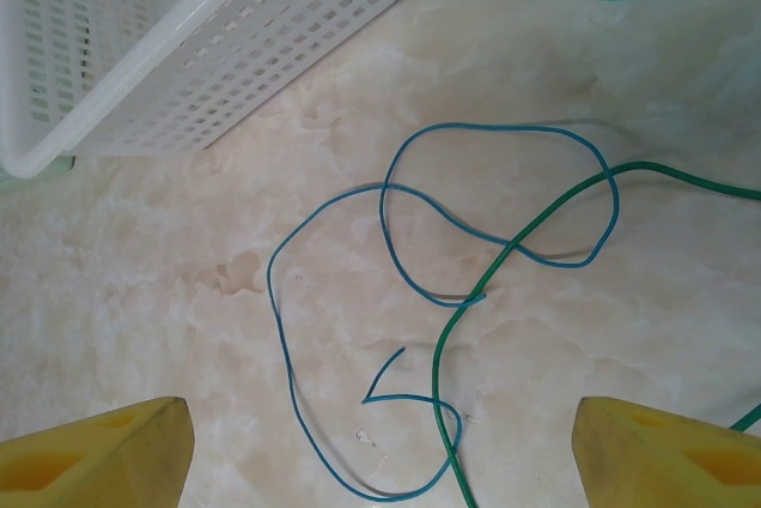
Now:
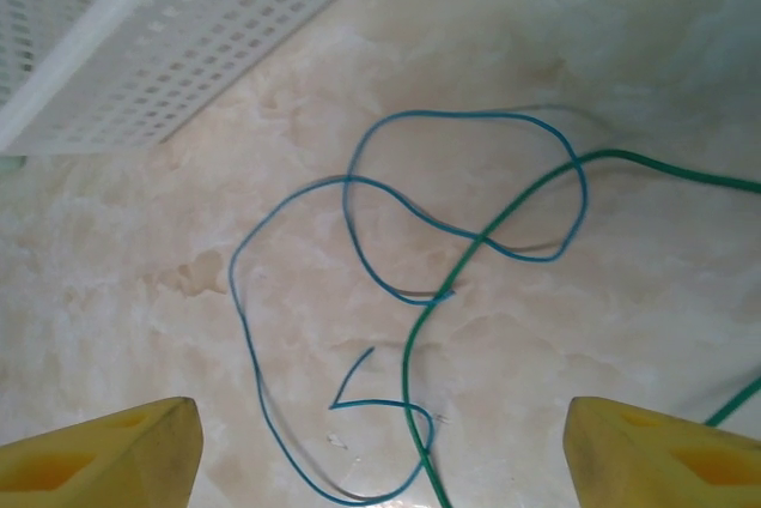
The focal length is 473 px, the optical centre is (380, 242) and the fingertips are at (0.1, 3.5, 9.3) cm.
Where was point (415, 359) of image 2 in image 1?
[445, 360]
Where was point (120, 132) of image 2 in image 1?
[169, 137]
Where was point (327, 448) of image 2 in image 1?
[355, 444]
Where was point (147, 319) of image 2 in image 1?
[184, 316]
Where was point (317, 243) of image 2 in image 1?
[353, 247]
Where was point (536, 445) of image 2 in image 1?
[562, 446]
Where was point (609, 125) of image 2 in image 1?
[640, 139]
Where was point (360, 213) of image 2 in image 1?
[396, 219]
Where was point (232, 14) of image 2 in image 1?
[283, 30]
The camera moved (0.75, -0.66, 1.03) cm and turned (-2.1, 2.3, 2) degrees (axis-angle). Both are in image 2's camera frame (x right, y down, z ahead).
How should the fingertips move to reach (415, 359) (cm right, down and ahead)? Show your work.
Match in image 1: (445, 360)
Lens distortion: small
With the camera's turn undone = (445, 360) rotated by (2.1, -2.3, -2) degrees = (429, 339)
Parallax in y = 339 - 359 = -20 px
Pixels from centre = 339 - 242 = 97 px
Depth = (focal length * move down - pixels from centre * move ahead) / parallax = (473 * (-0.66) - 97 * 1.03) / (-20) = (-312.18 - 99.91) / (-20) = -412.09 / (-20) = 20.6 cm
Right of the camera = (x - centre x) * depth / focal length = (415 - 380) * 20.6 / 473 = 1.5 cm
Down from the camera = (y - centre y) * depth / focal length = (359 - 242) * 20.6 / 473 = 5.1 cm
From the fingertips = (right, down, depth) - fingertips = (1.5, 5.1, 20.6) - (0.1, 3.5, 9.3) = (1.4, 1.6, 11.3) cm
Between the fingers? no
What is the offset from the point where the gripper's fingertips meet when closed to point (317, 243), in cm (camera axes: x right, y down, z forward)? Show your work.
Match in image 1: (353, 247)
Lens distortion: small
With the camera's turn undone = (353, 247) rotated by (2.1, -2.3, -2) degrees = (334, 231)
Parallax in x = 334 - 317 = 17 px
Pixels from centre = 334 - 380 = -46 px
Depth = (focal length * move right - pixels from centre * move ahead) / parallax = (473 * 0.75 - (-46) * 1.03) / 17 = (354.75 - (-47.38)) / 17 = 402.13 / 17 = 23.7 cm
Right of the camera = (x - centre x) * depth / focal length = (317 - 380) * 23.7 / 473 = -3.2 cm
Down from the camera = (y - centre y) * depth / focal length = (243 - 242) * 23.7 / 473 = 0.1 cm
From the fingertips = (right, down, depth) - fingertips = (-3.2, 0.1, 23.7) - (0.1, 3.5, 9.3) = (-3.3, -3.4, 14.4) cm
Between the fingers? no
